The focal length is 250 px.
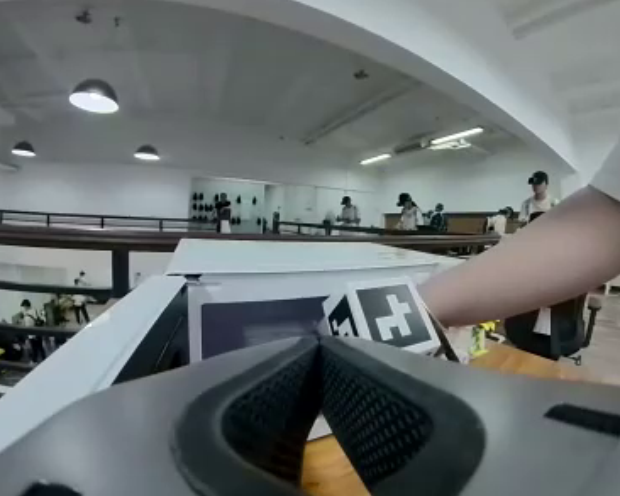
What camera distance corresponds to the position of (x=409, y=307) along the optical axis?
0.20 m

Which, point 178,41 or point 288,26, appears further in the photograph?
point 178,41

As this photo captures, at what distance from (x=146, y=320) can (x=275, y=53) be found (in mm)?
3910

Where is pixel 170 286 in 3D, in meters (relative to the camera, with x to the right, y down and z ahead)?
(-0.116, 0.034, 0.200)

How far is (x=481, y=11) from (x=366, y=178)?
5.04 metres

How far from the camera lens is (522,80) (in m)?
1.97

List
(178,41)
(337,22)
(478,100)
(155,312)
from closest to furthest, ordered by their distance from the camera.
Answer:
1. (155,312)
2. (337,22)
3. (478,100)
4. (178,41)

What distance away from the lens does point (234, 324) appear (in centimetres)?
25.5

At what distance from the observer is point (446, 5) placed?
1366 mm

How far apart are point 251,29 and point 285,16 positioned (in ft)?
7.12

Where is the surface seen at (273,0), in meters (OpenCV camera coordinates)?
(-0.187, -1.157, 0.872)

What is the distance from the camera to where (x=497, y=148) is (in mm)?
4548

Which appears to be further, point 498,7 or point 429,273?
point 498,7

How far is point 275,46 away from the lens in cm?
275.7

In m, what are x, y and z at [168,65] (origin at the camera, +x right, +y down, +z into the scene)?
(-2.228, -2.737, 3.047)

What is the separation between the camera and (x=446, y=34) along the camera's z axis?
136.8 centimetres

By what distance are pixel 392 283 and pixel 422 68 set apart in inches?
70.38

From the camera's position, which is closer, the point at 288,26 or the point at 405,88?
the point at 288,26

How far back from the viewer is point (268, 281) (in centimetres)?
25.9

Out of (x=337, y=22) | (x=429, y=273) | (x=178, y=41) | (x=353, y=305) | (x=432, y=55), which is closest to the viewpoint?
(x=353, y=305)

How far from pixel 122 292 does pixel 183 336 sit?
0.96 metres

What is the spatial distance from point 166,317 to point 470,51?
254.7 centimetres

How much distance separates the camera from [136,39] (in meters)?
2.35
